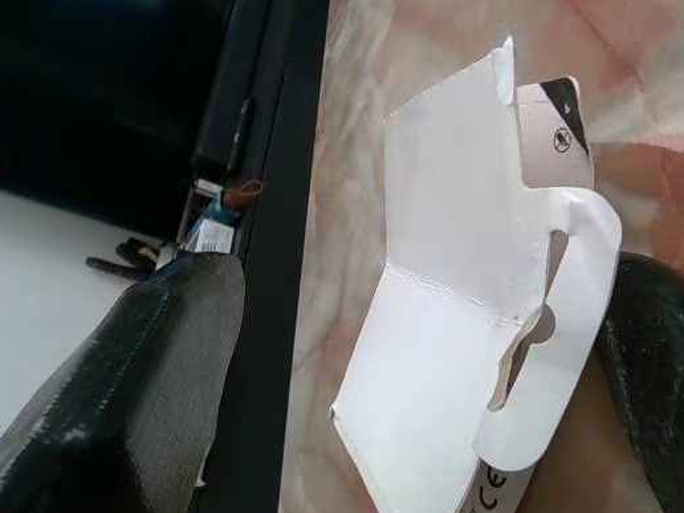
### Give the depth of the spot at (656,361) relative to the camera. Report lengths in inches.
Approximately 2.9 in.

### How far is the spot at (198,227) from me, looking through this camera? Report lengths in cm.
Around 98.6 cm.

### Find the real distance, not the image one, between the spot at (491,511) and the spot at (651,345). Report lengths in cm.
About 5.5 cm apart.

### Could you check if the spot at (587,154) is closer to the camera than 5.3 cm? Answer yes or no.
No

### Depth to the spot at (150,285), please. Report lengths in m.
I'd say 0.077 m.

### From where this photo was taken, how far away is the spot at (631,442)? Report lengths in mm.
Maybe 82 mm.

